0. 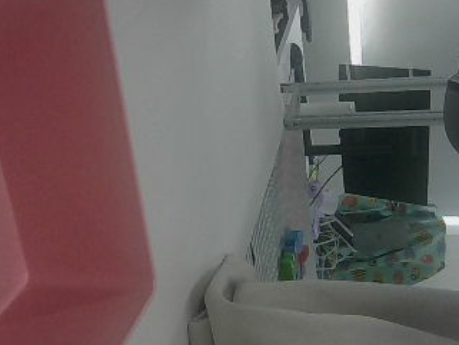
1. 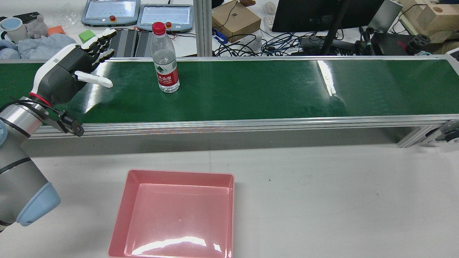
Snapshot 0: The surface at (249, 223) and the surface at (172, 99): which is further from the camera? the surface at (249, 223)
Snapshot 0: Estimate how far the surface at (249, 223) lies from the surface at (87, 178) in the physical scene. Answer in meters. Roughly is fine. 0.81 m
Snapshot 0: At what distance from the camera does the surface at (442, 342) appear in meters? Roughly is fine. 0.87 m
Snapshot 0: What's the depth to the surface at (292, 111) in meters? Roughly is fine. 1.78 m
